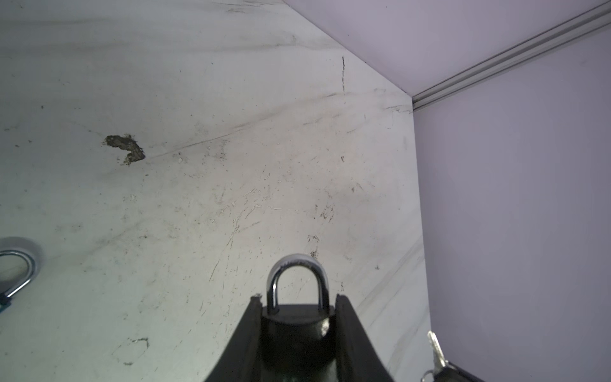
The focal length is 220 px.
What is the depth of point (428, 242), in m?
0.574
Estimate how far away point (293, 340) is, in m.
0.076
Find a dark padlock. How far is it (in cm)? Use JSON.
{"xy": [298, 328], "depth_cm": 7.6}
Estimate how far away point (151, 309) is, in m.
0.198
